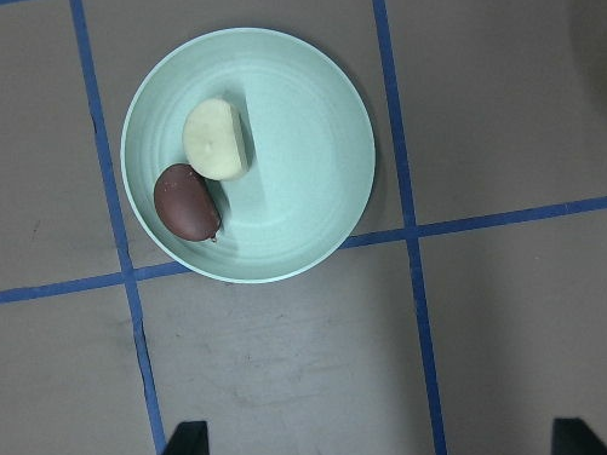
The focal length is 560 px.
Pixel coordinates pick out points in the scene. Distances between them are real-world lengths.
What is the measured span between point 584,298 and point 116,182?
405 millimetres

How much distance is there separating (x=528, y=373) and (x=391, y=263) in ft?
0.500

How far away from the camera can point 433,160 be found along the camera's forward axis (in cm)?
45.9

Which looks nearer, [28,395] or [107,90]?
[107,90]

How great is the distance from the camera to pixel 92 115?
1.551ft

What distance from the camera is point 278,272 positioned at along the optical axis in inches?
17.86

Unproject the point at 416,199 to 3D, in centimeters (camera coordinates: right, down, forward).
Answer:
(9.4, -2.4, 46.3)

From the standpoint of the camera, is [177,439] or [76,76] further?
[76,76]

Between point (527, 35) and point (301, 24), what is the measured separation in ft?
0.602

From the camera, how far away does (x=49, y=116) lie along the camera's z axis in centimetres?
47.5

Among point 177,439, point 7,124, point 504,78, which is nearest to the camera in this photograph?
point 177,439

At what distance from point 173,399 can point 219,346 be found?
0.207 ft

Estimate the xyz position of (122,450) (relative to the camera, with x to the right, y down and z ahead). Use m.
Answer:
(-0.158, 0.197, 0.501)

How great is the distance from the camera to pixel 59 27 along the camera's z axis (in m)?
0.467

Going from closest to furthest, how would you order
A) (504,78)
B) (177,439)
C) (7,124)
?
(177,439), (504,78), (7,124)

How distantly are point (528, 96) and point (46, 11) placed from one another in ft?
1.306

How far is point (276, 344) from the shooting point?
0.483 metres

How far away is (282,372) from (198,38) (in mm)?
282

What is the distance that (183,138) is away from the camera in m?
0.433

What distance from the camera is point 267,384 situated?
487 millimetres

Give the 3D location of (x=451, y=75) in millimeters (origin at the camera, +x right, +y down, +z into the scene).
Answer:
(120, -124, 451)

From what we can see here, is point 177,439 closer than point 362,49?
Yes

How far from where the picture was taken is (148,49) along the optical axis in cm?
46.4
